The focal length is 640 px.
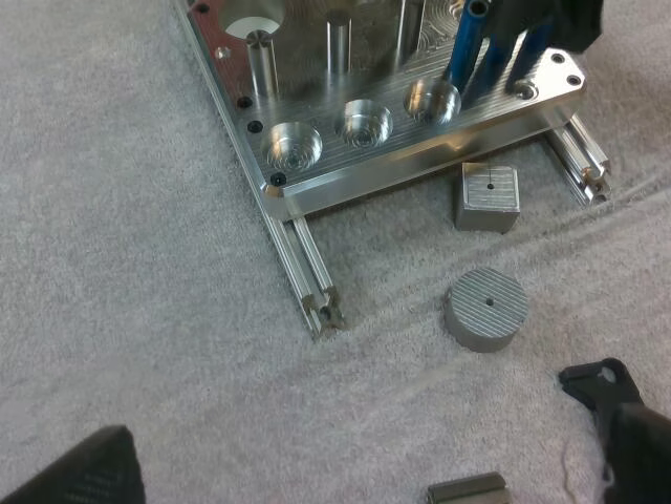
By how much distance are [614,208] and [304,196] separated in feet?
0.760

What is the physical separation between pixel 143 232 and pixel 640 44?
17.23 inches

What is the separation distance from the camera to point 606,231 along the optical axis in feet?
1.528

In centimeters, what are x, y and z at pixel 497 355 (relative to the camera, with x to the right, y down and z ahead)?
(9.8, 6.0, 42.2)

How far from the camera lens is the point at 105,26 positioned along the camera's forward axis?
1.785ft

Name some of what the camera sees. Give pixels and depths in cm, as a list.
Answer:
- square metal block [486,197]: 44.3 cm
- ribbed disc [486,308]: 40.7 cm

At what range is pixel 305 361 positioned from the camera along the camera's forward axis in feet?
1.369

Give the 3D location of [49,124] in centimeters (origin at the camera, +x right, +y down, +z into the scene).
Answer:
(-23.1, -10.7, 49.7)

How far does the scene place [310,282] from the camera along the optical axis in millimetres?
420

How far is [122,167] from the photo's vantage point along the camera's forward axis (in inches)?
18.94

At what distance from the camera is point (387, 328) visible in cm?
42.9

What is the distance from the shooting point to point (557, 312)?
1.434 ft

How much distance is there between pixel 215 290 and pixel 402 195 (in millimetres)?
153

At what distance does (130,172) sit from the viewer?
1.573 feet

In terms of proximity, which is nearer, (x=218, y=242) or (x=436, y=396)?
(x=436, y=396)

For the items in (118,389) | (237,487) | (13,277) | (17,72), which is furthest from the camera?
(17,72)

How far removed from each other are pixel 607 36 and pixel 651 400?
1.038ft
